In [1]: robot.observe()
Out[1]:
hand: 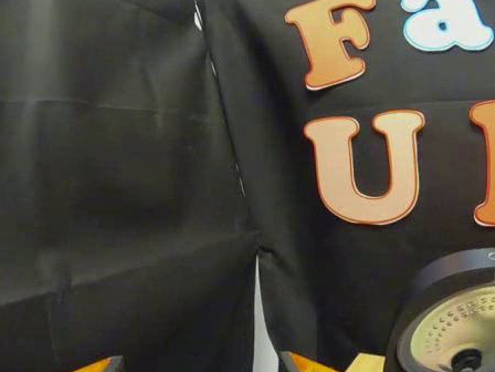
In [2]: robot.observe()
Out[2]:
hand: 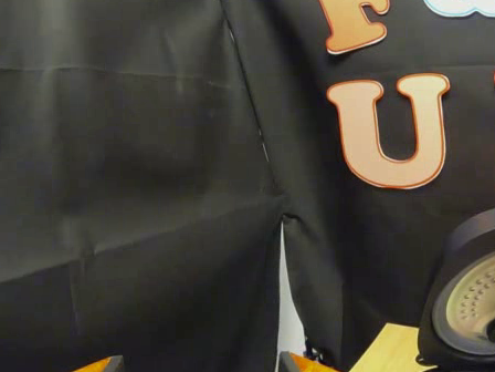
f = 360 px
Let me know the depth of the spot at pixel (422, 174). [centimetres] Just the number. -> 84.2
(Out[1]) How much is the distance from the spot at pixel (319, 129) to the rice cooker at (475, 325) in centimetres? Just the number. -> 77.9
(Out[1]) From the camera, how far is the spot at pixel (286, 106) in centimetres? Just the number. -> 110.3
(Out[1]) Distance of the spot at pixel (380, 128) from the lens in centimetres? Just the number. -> 88.5
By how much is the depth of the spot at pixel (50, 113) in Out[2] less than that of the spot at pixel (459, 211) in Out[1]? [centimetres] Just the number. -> 24.3
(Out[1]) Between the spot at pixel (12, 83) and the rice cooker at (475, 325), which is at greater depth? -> spot at pixel (12, 83)
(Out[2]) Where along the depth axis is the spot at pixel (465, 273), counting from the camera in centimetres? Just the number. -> 32.7
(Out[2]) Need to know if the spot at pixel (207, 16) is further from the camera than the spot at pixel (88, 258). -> yes
